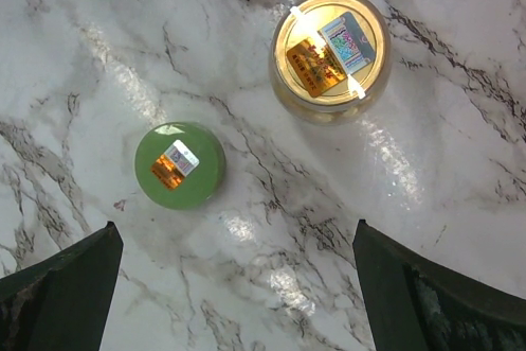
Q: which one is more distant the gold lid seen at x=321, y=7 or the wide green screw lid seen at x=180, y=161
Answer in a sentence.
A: Comparing the wide green screw lid seen at x=180, y=161 and the gold lid seen at x=321, y=7, the more distant object is the wide green screw lid.
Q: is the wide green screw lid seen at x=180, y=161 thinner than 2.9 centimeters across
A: no
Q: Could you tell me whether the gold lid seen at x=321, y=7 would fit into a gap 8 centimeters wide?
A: yes
